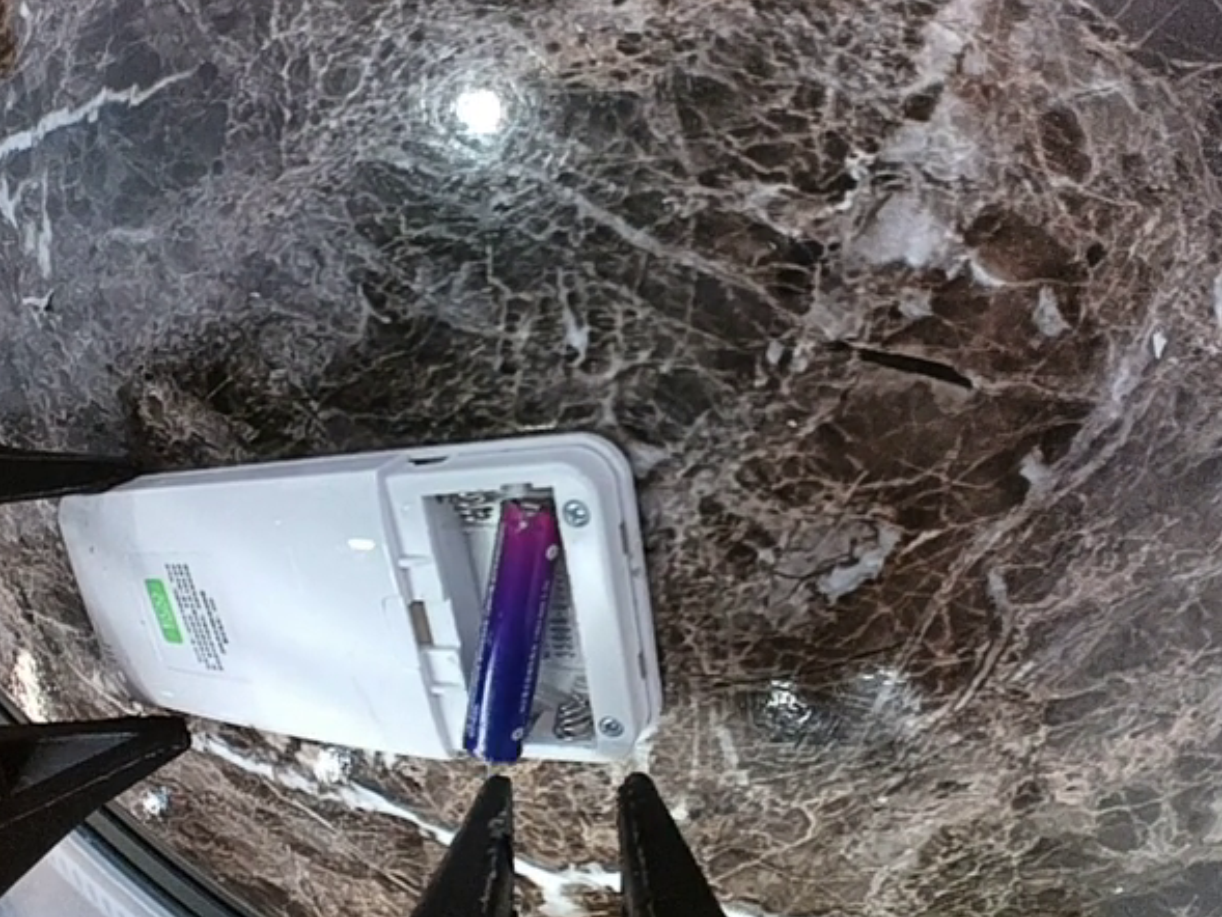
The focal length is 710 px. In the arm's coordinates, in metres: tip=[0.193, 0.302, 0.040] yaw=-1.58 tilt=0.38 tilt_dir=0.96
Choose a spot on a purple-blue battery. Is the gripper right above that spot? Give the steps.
Purple-blue battery: at (525, 565)
Going straight down, the gripper lands at: (596, 744)
Error right in the picture ≈ -0.010 m
Error up in the picture ≈ 0.031 m
Picture right, in the arm's axes = (cos(yaw), sin(yaw)) = (cos(-1.58), sin(-1.58)) = (-0.009, -1.000)
Picture up, in the arm's axes = (-sin(yaw), cos(yaw)) = (1.000, -0.009)
Move = error right × picture right + error up × picture up = -0.010 × (-0.009, -1.000) + 0.031 × (1.000, -0.009) = (0.031, 0.010) m
Goal = tip + move = (0.193, 0.302) + (0.031, 0.010) = (0.224, 0.312) m
Distance to move = √(0.031² + 0.010²) = 0.033 m
Lined up (within 0.02 m)? 0.033 ≥ 0.02, so no
